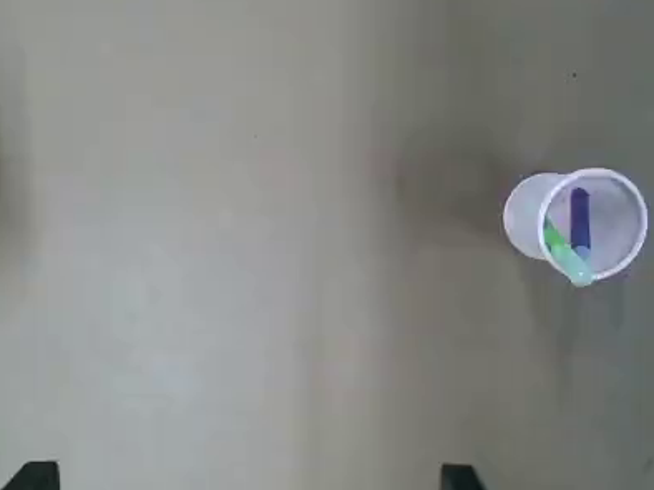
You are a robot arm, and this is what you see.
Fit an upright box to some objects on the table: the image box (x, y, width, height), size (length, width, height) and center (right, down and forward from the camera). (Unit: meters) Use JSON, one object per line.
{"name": "white plastic cup", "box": [503, 168, 144, 113], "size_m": [0.099, 0.088, 0.088], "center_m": [0.211, -0.024, 0.583]}

